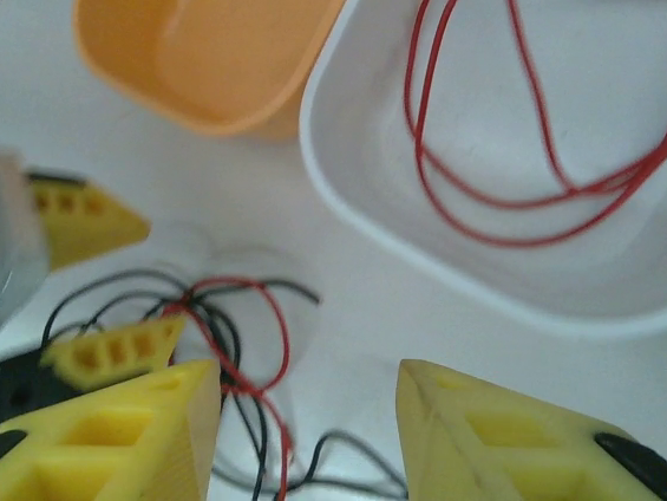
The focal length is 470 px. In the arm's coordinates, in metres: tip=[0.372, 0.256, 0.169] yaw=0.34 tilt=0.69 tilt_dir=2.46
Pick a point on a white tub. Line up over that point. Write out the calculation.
White tub: pixel (607, 52)
Spot straight below the gripper: (427, 314)
Offset right in the image ≈ 0.084 m
Offset up in the image ≈ 0.120 m
Image right, in the arm's axes = (cos(yaw), sin(yaw)) = (cos(0.34), sin(0.34)) = (0.943, 0.333)
Image up, in the arm's axes = (-sin(yaw), cos(yaw)) = (-0.333, 0.943)
Move = offset right × image right + offset up × image up = 0.084 × (0.943, 0.333) + 0.120 × (-0.333, 0.943) = (0.039, 0.141) m
Goal = tip + move = (0.372, 0.256) + (0.039, 0.141) = (0.411, 0.397) m
Length of the move = √(0.039² + 0.141²) = 0.146 m
Lined up before moving (within 0.02 m)? 0.146 ≥ 0.02, so no
